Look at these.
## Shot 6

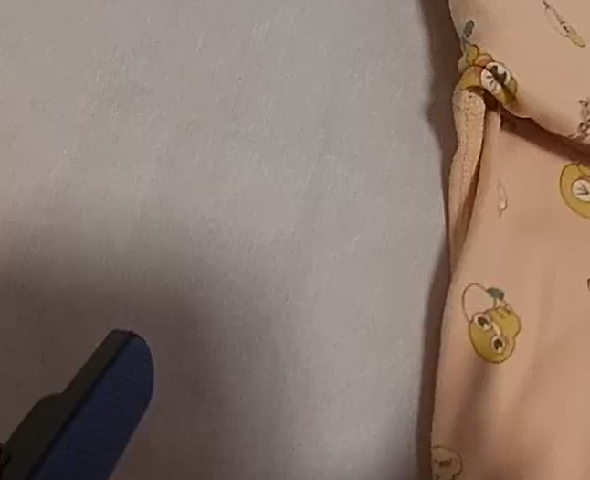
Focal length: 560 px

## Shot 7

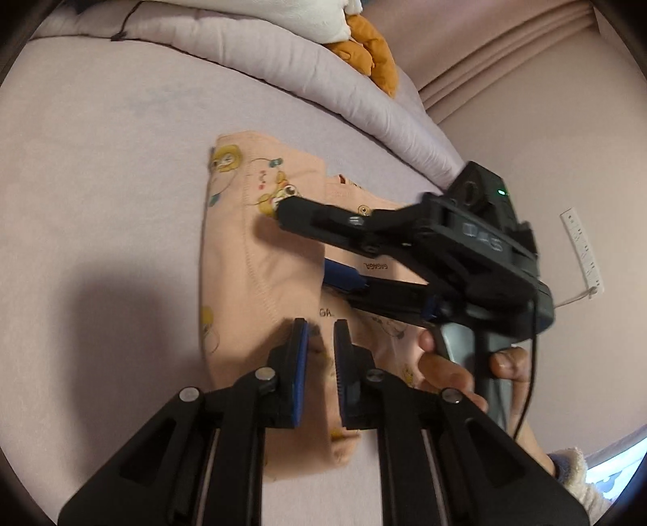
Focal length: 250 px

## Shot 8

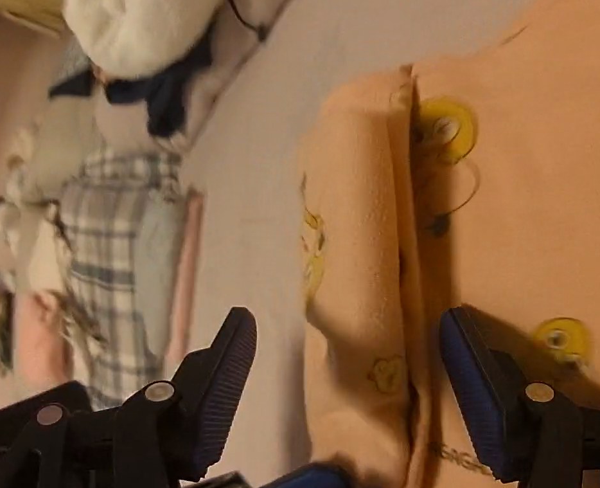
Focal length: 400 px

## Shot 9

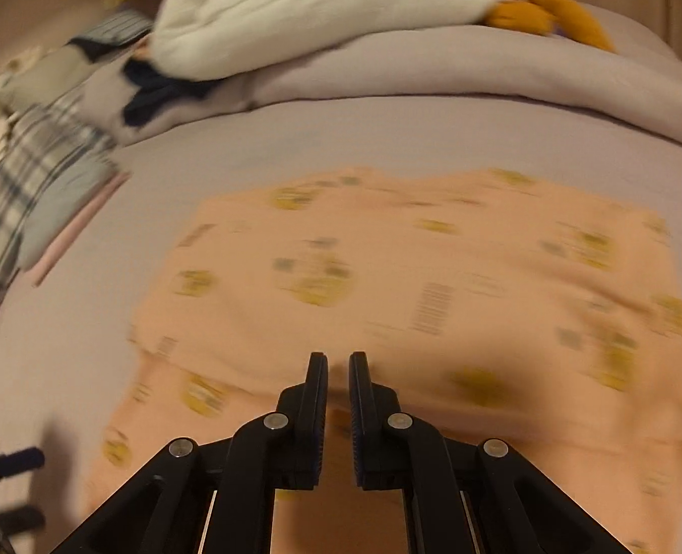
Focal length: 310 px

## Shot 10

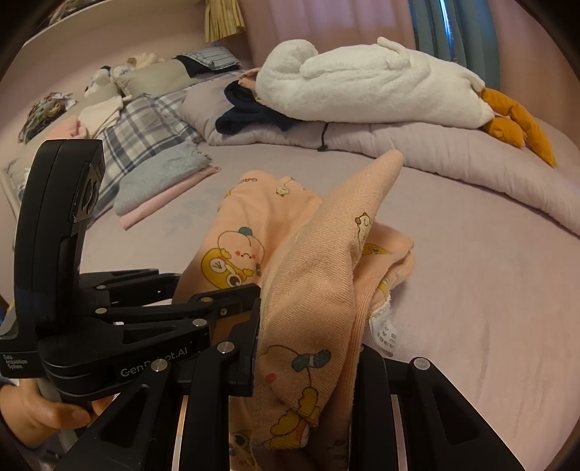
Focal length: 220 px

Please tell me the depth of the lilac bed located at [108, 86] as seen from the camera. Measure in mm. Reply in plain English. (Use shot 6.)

Roughly 185 mm.

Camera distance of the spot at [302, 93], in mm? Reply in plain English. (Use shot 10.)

Around 336 mm.

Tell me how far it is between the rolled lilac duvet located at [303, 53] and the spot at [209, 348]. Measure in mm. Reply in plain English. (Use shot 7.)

My estimate is 439 mm.

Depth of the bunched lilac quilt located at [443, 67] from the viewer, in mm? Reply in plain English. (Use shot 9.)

About 275 mm from the camera.

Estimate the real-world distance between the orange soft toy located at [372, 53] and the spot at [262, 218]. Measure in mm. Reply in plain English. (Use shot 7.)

Looks like 619 mm.

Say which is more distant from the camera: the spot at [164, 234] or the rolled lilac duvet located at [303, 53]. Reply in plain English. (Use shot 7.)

The rolled lilac duvet located at [303, 53] is the more distant one.

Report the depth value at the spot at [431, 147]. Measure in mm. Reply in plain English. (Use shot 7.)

Its depth is about 524 mm.

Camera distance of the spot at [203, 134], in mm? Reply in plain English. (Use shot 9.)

Approximately 414 mm.

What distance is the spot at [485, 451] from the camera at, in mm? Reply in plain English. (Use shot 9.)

63 mm or so.

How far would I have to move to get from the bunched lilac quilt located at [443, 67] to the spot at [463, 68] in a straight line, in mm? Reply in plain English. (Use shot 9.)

Somewhere around 23 mm.

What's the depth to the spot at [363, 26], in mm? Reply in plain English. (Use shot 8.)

Approximately 188 mm.

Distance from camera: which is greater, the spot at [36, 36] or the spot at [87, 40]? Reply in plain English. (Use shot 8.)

I'd go with the spot at [36, 36].

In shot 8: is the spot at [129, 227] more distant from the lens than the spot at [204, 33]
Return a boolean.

true

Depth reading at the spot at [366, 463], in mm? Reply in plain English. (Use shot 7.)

It's about 166 mm away.

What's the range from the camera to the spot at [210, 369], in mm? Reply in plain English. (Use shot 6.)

159 mm from the camera.

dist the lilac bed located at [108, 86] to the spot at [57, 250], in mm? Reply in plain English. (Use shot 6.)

That's roughly 61 mm.

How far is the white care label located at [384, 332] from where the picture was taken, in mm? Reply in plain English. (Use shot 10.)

I'd estimate 106 mm.

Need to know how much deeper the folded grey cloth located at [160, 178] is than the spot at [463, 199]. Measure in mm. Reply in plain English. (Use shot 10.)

by 127 mm

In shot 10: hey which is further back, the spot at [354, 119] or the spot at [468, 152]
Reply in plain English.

Farther: the spot at [354, 119]

